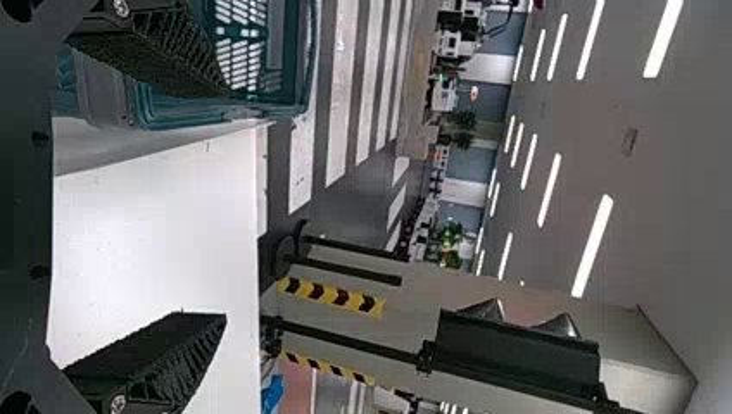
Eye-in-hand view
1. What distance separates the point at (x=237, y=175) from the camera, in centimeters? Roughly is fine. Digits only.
66
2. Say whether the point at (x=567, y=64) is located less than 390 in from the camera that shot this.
yes
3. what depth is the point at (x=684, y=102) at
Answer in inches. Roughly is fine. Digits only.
111
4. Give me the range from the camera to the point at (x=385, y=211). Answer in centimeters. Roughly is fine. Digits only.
687
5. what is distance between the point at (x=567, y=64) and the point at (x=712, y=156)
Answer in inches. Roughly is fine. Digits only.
194
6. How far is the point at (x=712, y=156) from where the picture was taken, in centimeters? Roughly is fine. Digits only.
240
